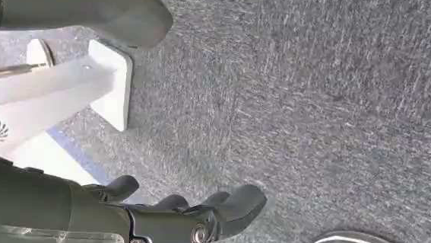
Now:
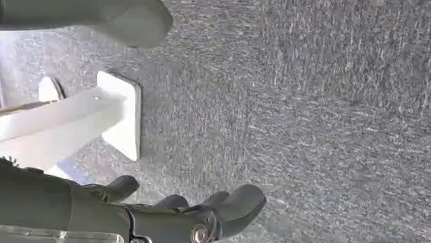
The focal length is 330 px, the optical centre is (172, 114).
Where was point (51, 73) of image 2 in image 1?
[40, 35]
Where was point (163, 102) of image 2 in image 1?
[154, 77]
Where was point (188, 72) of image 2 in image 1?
[180, 51]
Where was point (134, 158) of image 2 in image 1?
[121, 128]
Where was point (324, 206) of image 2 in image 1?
[298, 190]
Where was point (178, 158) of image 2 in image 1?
[164, 133]
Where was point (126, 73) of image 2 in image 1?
[118, 44]
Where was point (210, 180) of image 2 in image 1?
[194, 157]
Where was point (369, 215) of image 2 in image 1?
[337, 202]
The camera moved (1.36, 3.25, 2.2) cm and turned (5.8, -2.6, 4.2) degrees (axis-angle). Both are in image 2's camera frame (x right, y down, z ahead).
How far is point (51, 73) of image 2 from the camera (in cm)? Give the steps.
Match in image 1: (40, 35)
Lens distortion: small
Corrected for the turn = (40, 35) rotated by (-5.8, 2.6, -4.2) degrees = (55, 80)
Disparity in y = 80 - 73 = 7 px, too small to triangulate
Depth ~ 174.6 cm
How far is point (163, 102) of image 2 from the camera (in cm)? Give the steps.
Match in image 1: (154, 77)
Lens distortion: small
Corrected for the turn = (154, 77) rotated by (-5.8, 2.6, -4.2) degrees = (168, 111)
Disparity in y = 111 - 102 = 9 px, too small to triangulate
Depth ~ 111.6 cm
